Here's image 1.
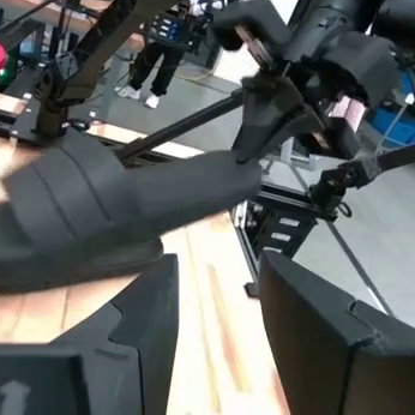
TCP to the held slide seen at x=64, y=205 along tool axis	8.3 inches
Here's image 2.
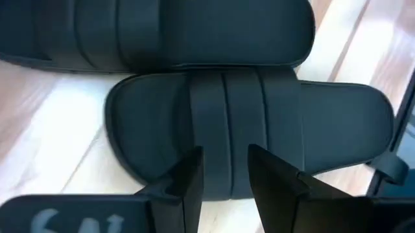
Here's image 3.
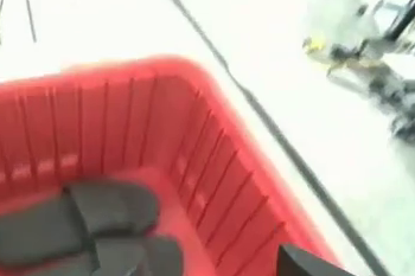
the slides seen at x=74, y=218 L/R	Left
